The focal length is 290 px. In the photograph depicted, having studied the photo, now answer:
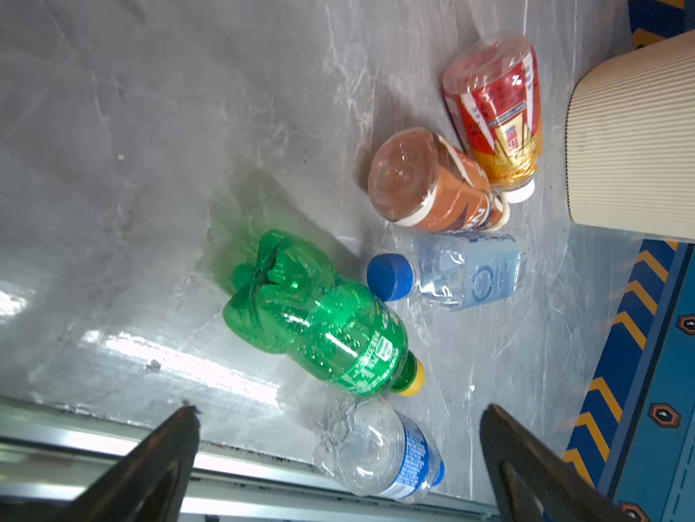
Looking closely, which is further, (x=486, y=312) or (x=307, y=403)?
(x=486, y=312)

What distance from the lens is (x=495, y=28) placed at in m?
0.28

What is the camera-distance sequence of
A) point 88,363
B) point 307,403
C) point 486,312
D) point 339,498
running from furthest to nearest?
point 486,312, point 339,498, point 307,403, point 88,363

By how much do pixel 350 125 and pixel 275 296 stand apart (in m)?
0.13

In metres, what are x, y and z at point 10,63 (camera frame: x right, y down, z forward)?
(-0.137, -0.075, 0.113)

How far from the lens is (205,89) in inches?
6.03

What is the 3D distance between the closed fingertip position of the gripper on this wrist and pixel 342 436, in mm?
119

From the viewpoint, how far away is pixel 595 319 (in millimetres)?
600

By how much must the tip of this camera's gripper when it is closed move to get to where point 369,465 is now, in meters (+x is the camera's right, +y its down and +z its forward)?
(0.018, 0.075, 0.098)

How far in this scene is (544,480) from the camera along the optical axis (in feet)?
0.23

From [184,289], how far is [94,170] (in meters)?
0.07

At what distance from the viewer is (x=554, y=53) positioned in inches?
13.75

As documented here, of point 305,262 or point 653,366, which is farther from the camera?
point 653,366

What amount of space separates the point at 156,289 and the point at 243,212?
0.201 ft

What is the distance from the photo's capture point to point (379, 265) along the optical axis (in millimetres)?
210

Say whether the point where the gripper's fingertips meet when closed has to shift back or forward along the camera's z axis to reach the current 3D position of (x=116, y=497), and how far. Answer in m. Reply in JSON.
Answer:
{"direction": "back", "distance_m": 0.036}

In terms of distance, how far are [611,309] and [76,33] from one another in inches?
35.18

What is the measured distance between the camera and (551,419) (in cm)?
55.0

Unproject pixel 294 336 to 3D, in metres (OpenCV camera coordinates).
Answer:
(-0.027, 0.035, 0.146)

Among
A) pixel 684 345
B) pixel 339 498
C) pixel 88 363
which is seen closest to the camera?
pixel 88 363

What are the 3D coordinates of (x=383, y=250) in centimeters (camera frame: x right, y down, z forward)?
(3.0, -0.8, 24.6)

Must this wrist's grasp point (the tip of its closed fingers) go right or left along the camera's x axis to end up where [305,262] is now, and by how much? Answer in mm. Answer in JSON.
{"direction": "left", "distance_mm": 18}

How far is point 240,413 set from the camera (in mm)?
197

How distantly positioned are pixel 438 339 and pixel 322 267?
0.21 meters

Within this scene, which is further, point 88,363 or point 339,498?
point 339,498

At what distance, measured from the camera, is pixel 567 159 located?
408 mm

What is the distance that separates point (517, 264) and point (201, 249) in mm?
257
